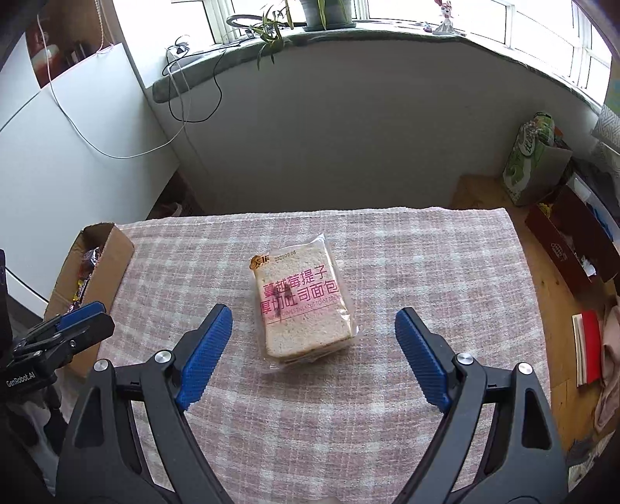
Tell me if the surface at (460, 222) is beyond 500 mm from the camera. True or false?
false
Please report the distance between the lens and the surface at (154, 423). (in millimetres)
40
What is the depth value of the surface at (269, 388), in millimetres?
197
